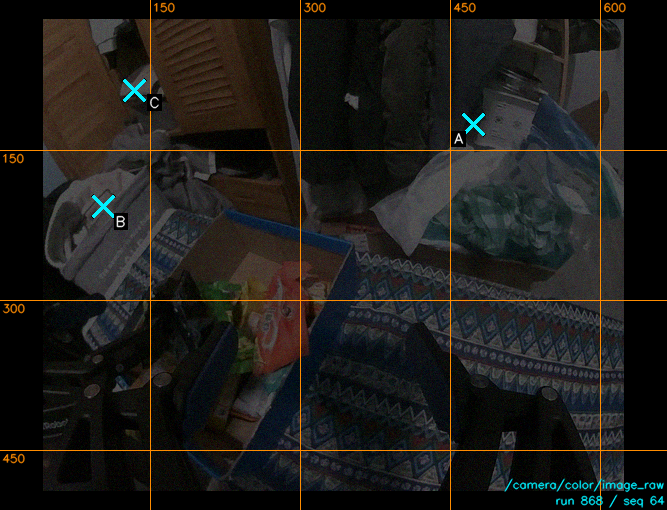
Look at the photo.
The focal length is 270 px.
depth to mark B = 18.1 inches.
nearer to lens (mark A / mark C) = Mark A.
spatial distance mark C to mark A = 45.9 inches.
